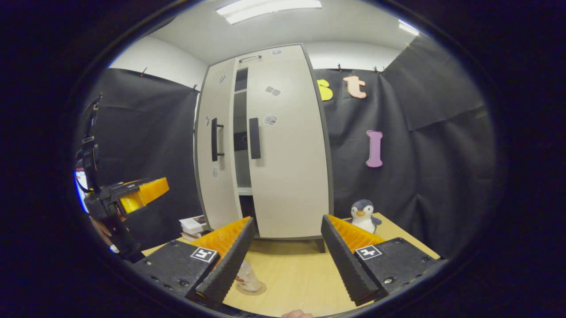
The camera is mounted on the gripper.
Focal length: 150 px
[request] Tell me the distance between the camera and the surface at [345, 120]. No need to be exact.
[reply] 903 millimetres
[request] I'd like the distance from the camera to the surface at [262, 205]. No need to be exact.
[reply] 450 millimetres
[request] Find the distance between the surface at [200, 112] and the camera. No need to be exact.
[reply] 487 millimetres
